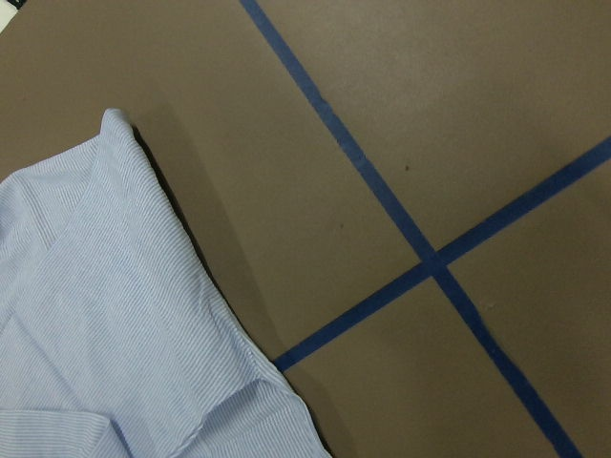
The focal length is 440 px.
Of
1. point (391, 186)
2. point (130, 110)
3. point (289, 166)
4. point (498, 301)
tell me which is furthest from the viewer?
point (130, 110)

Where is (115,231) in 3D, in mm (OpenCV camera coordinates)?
(-147, 3, 339)

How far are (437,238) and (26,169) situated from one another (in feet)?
1.156

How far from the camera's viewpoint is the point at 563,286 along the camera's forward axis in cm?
24.0

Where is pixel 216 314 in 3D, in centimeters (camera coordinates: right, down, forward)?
(-6.1, 5.8, 29.6)

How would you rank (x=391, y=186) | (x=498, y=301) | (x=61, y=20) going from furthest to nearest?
(x=61, y=20)
(x=391, y=186)
(x=498, y=301)

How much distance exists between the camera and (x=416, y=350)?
0.866 ft

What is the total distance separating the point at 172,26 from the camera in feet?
1.143

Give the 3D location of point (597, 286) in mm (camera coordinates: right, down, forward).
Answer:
(154, 32, 234)

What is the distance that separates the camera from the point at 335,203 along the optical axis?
0.289 meters

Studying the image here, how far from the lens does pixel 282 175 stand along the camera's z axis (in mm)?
304

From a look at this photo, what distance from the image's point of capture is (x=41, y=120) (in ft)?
1.286

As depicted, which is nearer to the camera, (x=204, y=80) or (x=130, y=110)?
(x=204, y=80)

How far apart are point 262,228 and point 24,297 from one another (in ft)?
0.746

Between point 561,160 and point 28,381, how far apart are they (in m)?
0.424

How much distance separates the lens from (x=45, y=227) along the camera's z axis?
14.85 inches

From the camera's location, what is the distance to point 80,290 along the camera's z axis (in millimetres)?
352

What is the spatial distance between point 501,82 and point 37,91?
0.384 metres

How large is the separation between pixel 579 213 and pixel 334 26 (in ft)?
0.631

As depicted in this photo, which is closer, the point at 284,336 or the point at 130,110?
the point at 284,336

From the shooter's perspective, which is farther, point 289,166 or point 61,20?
point 61,20

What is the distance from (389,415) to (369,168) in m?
0.153

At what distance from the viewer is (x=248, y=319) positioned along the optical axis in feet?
0.997
